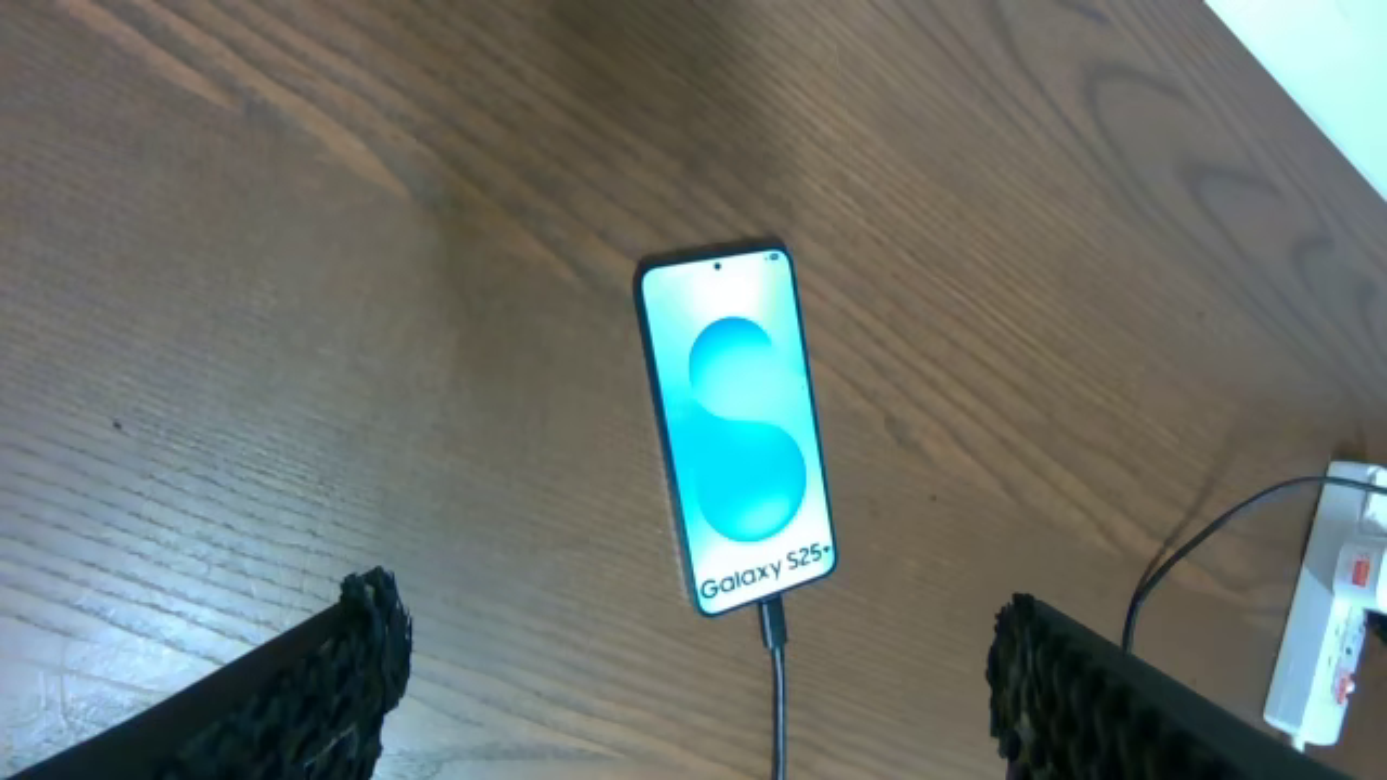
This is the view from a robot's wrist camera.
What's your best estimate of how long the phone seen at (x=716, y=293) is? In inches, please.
6.3 in.
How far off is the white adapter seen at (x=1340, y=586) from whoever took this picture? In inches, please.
19.4 in.
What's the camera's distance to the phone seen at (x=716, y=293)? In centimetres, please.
30.5 cm.
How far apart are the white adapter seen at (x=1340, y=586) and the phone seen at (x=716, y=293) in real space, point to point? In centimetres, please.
51.5 cm.
